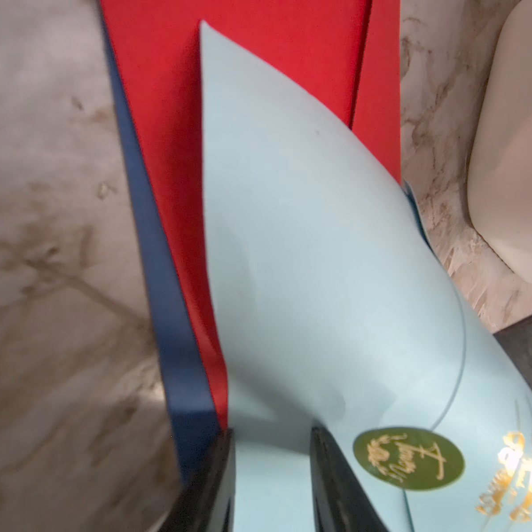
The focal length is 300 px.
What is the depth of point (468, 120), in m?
0.176
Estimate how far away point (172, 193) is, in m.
0.069
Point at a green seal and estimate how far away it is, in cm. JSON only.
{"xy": [410, 457], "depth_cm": 8.8}
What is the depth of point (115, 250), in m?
0.068
